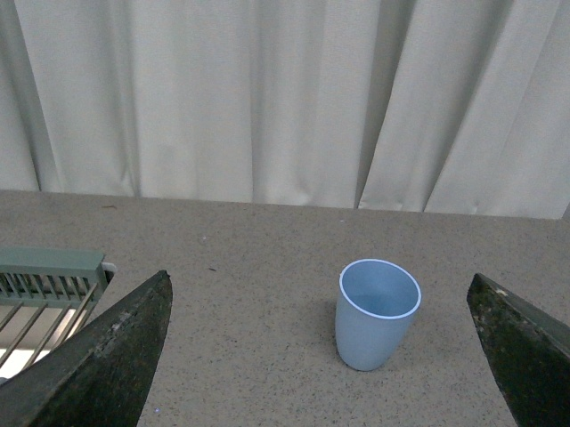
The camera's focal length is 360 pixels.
Operator: Which sits further from the lens, the cup at (374, 325) or the green slatted rack at (44, 277)?
Robot: The green slatted rack
Operator: Let me know whether the spot at (283, 363) is farther from the camera than 70 cm.
Robot: No
Operator: How far is the spot at (463, 405) from where the picture was taken, in centimeters? No need to be exact.
Robot: About 36 cm
Operator: Looking at this photo, what's the depth of the spot at (83, 266), in centimeters? No need to be exact.
Robot: About 47 cm
Operator: depth from camera for the spot at (429, 297)
Report lengths in centimeters. No need to be exact.
Robot: About 49 cm
